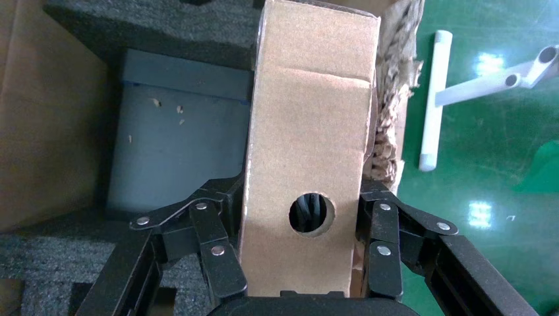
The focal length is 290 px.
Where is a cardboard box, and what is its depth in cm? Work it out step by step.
Position in the image: (315, 60)
Opposite edges: (248, 144), (363, 156)
Size in the image = √((363 − 248)² + (156 − 144)²) = 116 px
Actual size ≈ 5.0 cm
Distance from the camera = focal length × actual size / size in the image = 290 × 5.0 / 116 = 12.5 cm
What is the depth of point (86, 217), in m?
0.340
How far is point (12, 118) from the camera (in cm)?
25.7
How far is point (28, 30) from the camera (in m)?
0.259
